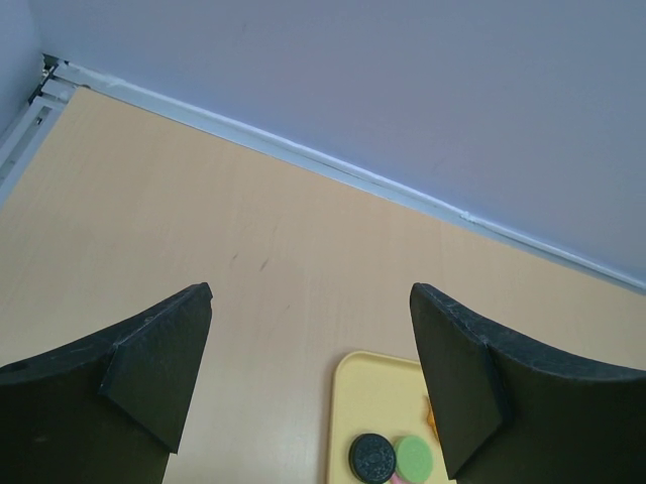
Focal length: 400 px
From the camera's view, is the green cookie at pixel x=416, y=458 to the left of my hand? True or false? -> False.
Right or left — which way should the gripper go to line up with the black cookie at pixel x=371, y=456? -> right
